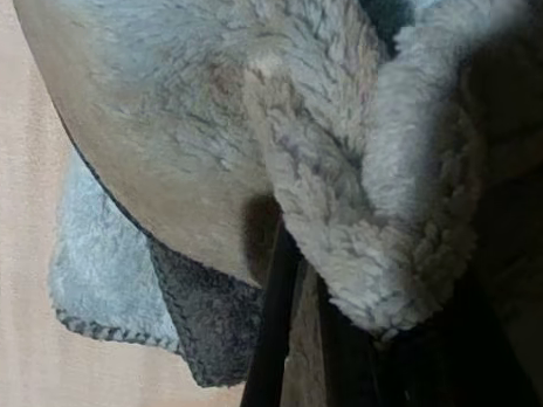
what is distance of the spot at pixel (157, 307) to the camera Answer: Somewhere near 17.0 centimeters.
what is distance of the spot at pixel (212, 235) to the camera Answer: Somewhere near 13.7 centimeters.
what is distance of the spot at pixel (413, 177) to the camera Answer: Somewhere near 9.2 centimeters.
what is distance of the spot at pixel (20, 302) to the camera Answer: Somewhere near 20.6 centimeters.
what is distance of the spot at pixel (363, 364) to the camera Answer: Somewhere near 8.8 centimeters.
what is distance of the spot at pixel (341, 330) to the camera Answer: Somewhere near 9.3 centimeters.
